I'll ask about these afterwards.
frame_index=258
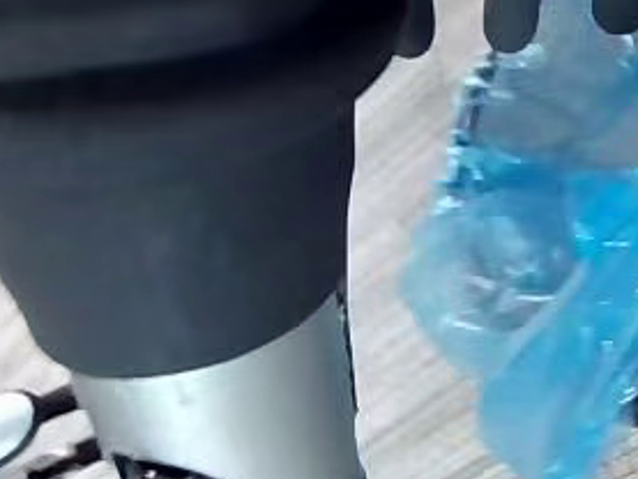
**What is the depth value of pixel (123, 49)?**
62 mm

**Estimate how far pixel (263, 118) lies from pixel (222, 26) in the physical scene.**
10 mm

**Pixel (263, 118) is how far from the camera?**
68 mm

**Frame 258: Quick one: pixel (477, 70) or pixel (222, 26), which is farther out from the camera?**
pixel (477, 70)

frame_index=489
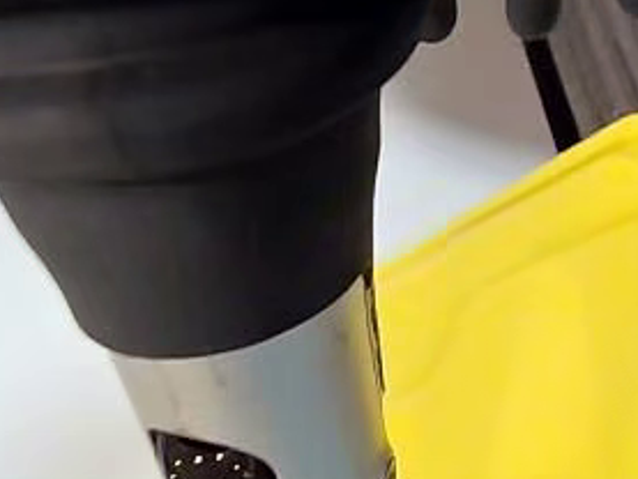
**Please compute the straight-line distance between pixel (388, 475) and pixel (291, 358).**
27 mm

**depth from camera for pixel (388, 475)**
85 mm

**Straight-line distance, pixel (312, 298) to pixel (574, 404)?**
266 mm

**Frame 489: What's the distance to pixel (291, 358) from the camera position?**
67 mm

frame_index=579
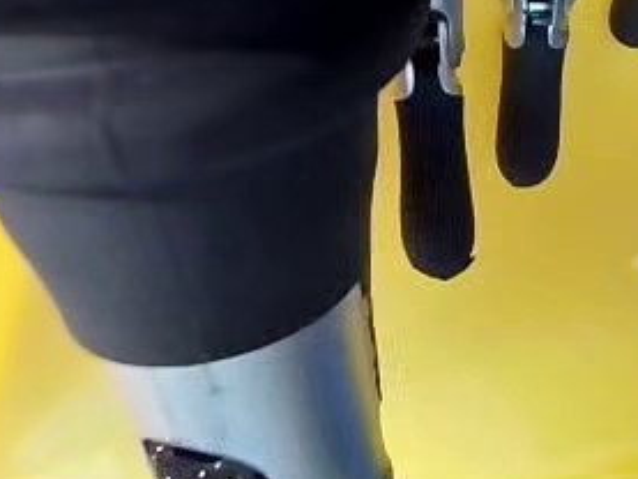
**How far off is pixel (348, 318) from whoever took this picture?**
70 mm

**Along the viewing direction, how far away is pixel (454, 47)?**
118 mm

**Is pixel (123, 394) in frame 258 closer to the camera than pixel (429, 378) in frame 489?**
yep

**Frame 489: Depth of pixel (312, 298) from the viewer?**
65 mm

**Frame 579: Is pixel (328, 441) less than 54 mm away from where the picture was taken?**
nope

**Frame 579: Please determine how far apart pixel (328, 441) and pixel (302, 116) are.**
35 mm

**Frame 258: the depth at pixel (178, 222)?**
79 mm

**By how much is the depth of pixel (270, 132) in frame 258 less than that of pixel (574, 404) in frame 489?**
227 mm

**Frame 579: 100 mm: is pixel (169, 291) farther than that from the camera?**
nope

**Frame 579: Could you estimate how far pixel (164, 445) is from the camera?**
72 mm

